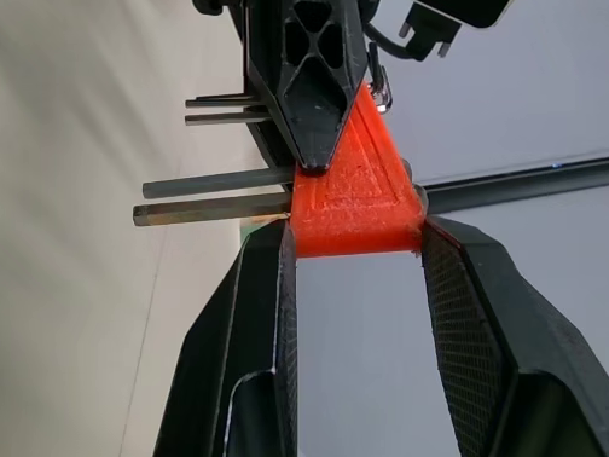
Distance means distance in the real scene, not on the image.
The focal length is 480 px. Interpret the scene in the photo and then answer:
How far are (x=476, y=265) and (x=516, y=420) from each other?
22mm

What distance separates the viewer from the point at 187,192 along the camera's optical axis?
0.112 metres

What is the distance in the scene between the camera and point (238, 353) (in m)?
0.063

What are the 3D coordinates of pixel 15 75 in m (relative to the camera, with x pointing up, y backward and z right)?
(0.072, -0.217, -0.136)

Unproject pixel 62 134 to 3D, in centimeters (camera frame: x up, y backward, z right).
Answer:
(5.0, -24.9, -12.9)

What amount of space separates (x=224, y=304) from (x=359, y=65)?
6.9 cm

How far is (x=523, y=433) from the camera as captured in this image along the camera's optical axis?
6.3cm

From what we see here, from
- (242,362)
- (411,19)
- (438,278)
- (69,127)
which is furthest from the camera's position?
(69,127)

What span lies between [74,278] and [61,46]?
4.98 inches

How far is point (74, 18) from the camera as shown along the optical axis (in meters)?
0.267

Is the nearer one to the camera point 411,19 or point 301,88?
point 301,88

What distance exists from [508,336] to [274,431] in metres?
0.033

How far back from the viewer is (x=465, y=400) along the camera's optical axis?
2.89 inches

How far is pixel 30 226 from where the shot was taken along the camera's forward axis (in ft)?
0.727

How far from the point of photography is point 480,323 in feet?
0.219

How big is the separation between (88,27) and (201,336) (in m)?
0.280

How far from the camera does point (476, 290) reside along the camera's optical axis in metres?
0.070

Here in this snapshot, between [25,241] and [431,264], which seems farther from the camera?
[25,241]

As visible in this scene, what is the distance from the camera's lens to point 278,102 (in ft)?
0.350

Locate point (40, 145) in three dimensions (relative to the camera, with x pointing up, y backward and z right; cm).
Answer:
(4.1, -23.2, -13.1)

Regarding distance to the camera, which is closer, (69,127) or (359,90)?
(359,90)

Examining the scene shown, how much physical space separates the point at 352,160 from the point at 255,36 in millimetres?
36

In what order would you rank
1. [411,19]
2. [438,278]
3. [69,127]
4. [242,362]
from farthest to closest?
[69,127], [411,19], [438,278], [242,362]
